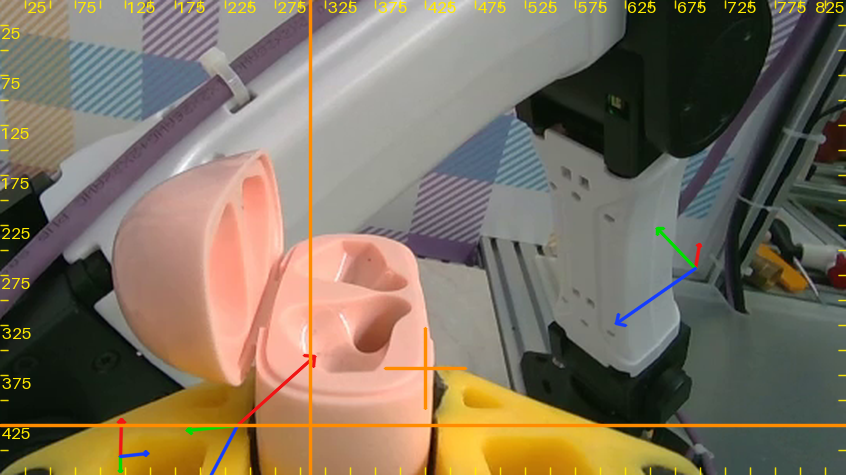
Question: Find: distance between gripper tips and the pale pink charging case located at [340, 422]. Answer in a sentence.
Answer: The pale pink charging case located at [340, 422] is located 1.3 inches from the end effector's fingertips.

